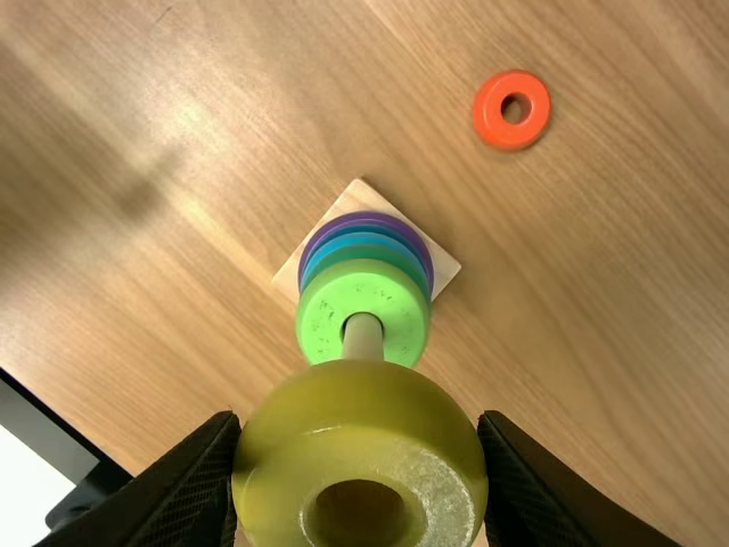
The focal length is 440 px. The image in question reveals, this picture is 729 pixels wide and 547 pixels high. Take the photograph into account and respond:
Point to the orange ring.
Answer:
(490, 111)

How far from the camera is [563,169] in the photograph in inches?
10.65

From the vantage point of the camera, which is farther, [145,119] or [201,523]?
[145,119]

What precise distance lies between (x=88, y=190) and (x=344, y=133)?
166 millimetres

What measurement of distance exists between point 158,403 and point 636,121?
0.36 meters

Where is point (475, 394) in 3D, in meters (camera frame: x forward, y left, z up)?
(0.307, -0.082, -0.083)

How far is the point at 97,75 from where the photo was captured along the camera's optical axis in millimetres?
261

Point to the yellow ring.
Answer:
[361,413]

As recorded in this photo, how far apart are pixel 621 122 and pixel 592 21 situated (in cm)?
6.0

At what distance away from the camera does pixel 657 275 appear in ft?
0.94

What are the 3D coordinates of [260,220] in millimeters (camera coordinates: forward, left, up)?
(280, 61, 35)

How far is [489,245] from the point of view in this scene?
282mm

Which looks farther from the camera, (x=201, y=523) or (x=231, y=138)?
(x=231, y=138)

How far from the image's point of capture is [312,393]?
0.08 metres

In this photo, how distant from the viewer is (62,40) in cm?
25.7

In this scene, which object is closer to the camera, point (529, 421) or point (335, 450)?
point (335, 450)

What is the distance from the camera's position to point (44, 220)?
28.1 centimetres

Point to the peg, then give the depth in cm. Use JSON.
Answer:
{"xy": [365, 339], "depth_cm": 14.8}

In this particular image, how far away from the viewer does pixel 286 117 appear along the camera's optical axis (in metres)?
0.27

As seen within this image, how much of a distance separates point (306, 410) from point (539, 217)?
0.791 ft
